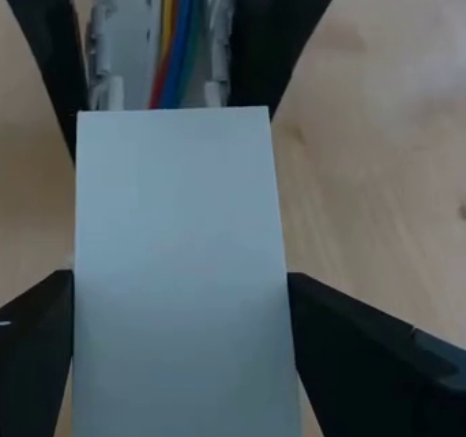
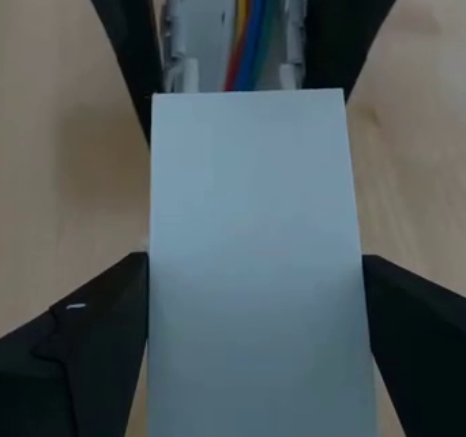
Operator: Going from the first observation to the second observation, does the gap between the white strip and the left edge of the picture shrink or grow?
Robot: grow
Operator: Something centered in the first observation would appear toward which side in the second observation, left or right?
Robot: right
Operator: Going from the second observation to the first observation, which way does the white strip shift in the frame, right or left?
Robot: left
